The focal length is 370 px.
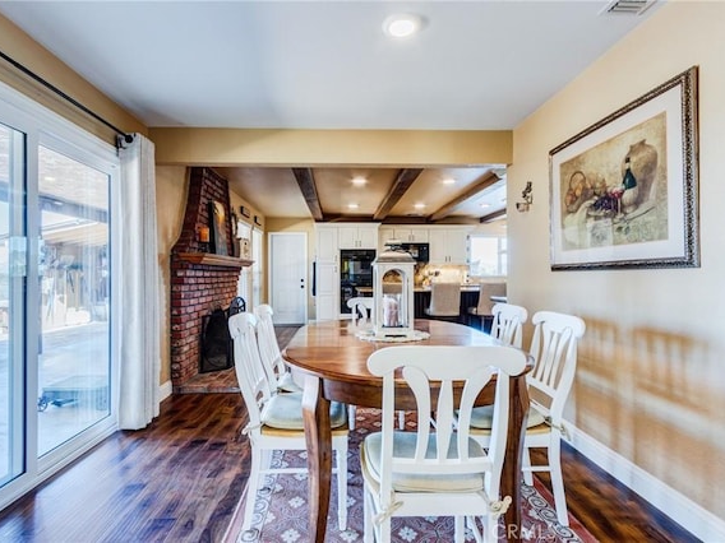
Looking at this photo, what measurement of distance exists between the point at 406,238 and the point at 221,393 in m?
5.20

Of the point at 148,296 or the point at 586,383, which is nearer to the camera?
the point at 586,383

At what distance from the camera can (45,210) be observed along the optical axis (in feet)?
7.07

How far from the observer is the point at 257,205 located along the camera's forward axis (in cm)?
655

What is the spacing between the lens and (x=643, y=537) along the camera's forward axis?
1.61 metres

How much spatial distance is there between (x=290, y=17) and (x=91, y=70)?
139cm

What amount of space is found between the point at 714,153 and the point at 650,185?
0.30 m

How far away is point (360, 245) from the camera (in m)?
7.37

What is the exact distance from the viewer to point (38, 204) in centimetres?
206

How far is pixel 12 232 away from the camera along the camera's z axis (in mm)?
1888

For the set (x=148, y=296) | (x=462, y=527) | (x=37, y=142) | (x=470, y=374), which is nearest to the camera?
(x=470, y=374)

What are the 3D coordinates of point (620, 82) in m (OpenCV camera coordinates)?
(1.41, -1.03, 2.04)

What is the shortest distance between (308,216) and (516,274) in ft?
17.0

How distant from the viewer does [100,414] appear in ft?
8.67

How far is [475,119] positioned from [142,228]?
8.91 ft

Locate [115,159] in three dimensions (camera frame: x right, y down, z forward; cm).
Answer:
(-177, -80, 268)

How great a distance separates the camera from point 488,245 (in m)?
8.06

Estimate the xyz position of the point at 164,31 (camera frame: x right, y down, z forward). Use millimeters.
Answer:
(-1008, -1222, 1897)

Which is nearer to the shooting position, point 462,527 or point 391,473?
point 391,473

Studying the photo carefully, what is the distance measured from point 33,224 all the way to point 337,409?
1888 mm

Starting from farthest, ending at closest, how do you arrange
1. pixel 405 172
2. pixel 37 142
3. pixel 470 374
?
pixel 405 172 > pixel 37 142 > pixel 470 374

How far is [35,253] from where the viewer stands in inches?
78.7

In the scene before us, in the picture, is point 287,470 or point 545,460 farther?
point 545,460
